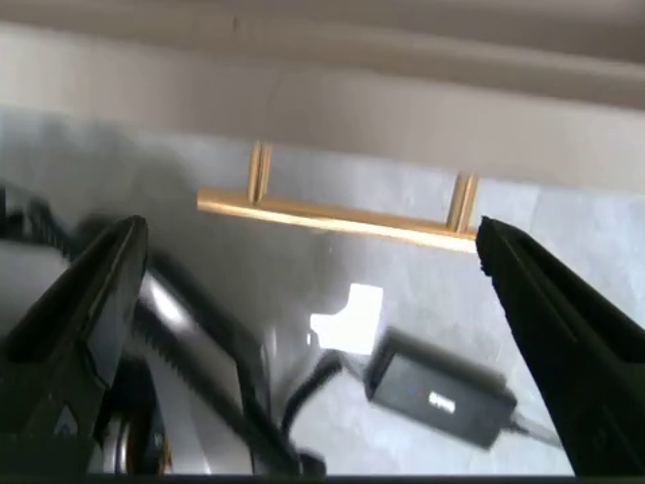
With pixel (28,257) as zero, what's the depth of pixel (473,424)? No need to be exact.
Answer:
around 0.30 m
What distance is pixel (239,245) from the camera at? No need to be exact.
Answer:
around 0.67 m
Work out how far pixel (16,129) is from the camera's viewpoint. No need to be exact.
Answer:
around 0.63 m
